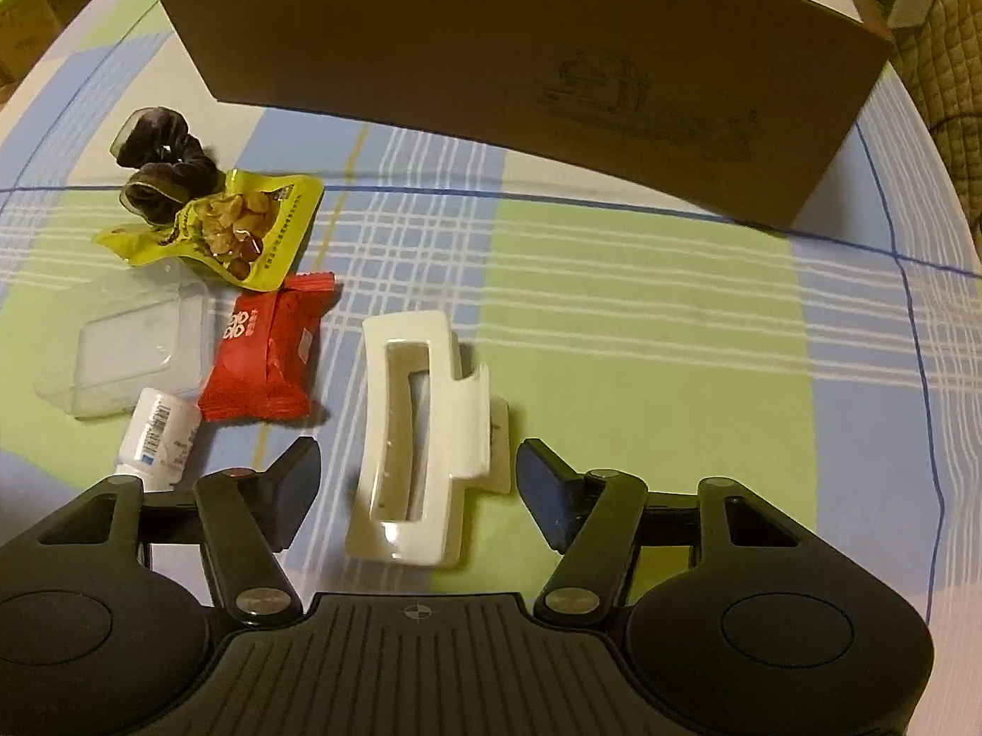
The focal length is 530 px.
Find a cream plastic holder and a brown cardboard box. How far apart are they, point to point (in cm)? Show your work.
Cream plastic holder: pixel (408, 501), depth ≈ 16.3 cm
Brown cardboard box: pixel (651, 12), depth ≈ 14.6 cm
Difference in the image plane ≈ 18.4 cm
Depth difference = 16.3 - 14.6 = 1.7 cm
Total distance = √(difference in the image plane² + depth difference²) = √(18.4² + 1.7²) = 18.5 cm
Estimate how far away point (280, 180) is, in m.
0.26
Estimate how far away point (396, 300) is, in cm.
22.2
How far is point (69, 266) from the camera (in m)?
0.26
